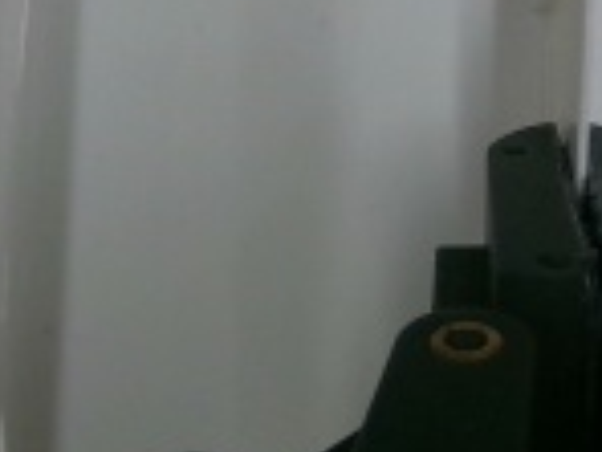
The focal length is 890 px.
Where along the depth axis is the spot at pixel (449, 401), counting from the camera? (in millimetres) about 70 millimetres
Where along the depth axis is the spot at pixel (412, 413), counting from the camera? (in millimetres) about 69 millimetres
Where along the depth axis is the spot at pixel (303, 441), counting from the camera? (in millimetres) about 198 millimetres
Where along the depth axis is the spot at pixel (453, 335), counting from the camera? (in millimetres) about 79 millimetres
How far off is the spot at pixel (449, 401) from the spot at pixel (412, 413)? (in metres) about 0.003 metres
